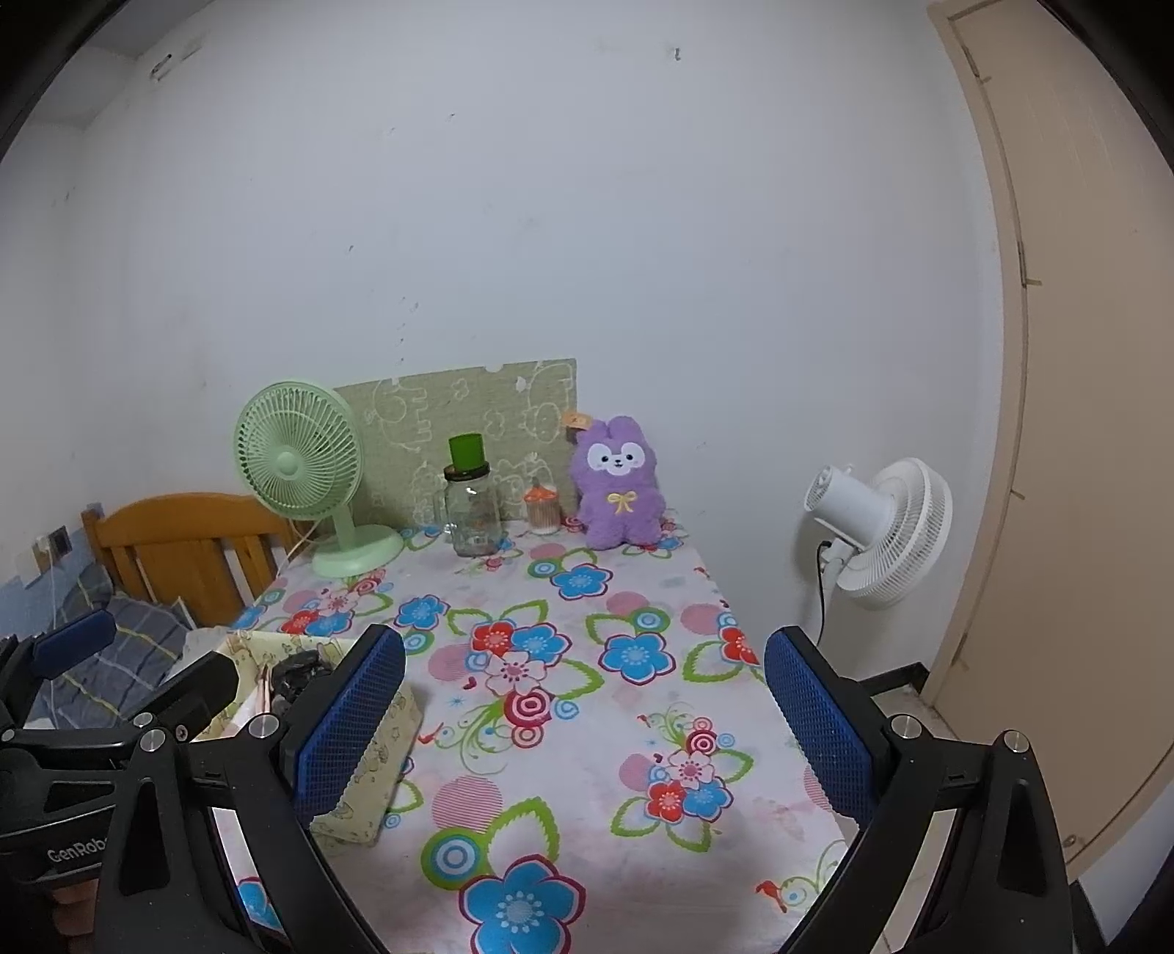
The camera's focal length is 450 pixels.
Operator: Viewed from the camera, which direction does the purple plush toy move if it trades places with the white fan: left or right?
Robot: right
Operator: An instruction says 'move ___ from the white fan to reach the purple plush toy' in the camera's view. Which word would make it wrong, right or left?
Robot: right
